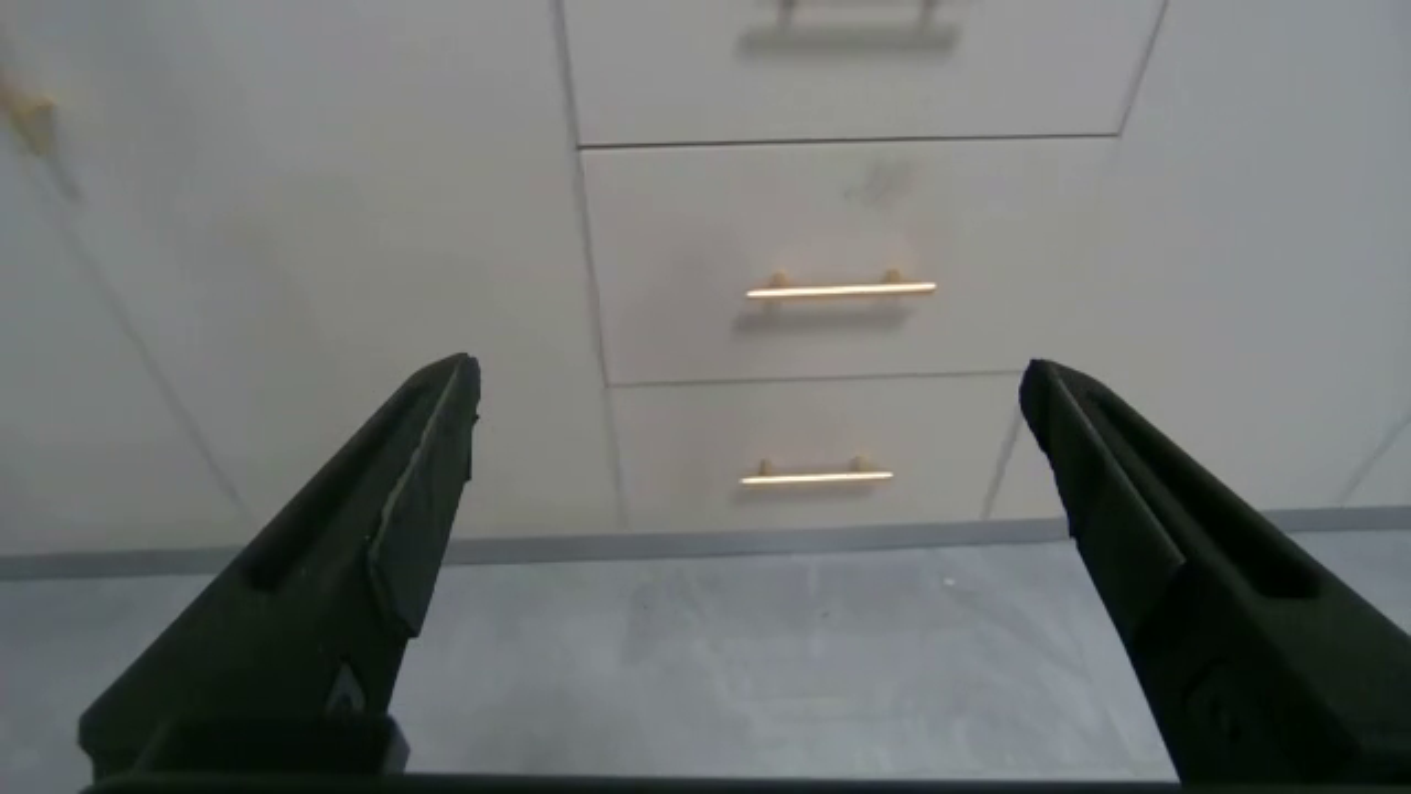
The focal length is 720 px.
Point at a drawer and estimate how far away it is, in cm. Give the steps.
Position in the image: (697, 69)
Endpoints: (572, 72), (1138, 72)
Apparent span = 1138 - 572 = 566 px
Physical span: about 40.7 cm
Distance from the camera = focal length * physical span / apparent span = 720 * 40.7 / 566 = 51.8 cm
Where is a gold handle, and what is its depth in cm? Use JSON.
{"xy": [894, 285], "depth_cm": 61.9}
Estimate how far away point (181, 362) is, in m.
0.653
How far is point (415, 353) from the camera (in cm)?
65.0
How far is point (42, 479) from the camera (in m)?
0.748
